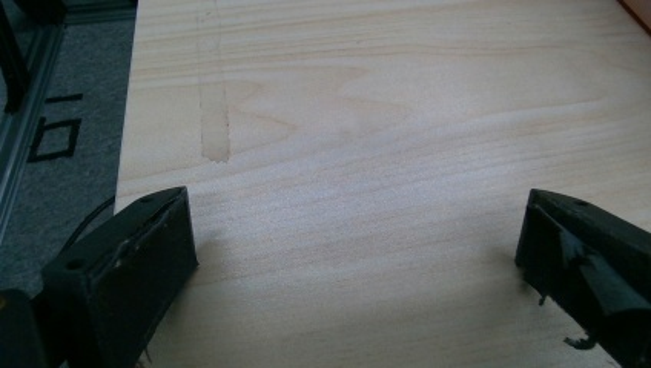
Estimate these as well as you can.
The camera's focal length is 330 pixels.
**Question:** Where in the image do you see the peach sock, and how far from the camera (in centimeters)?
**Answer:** I don't see any peach sock in this image.

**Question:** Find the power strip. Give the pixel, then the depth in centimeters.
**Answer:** This photo doesn't show any power strip.

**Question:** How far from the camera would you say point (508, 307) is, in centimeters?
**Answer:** The depth is 9.1 cm.

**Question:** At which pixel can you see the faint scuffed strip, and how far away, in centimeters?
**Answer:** (215, 129), 11.6 cm

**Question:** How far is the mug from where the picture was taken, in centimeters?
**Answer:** I can't answer that: there isn't a mug in the photo.

